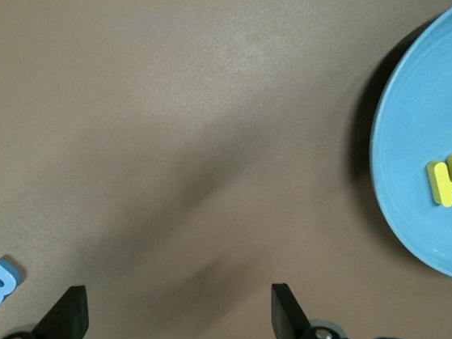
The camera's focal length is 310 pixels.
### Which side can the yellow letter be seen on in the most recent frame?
Right

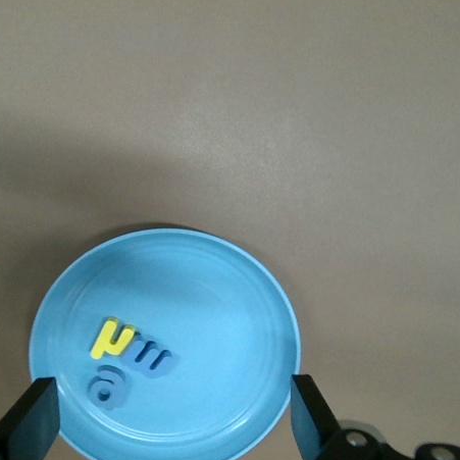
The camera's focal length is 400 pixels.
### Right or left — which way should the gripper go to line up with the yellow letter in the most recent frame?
Left

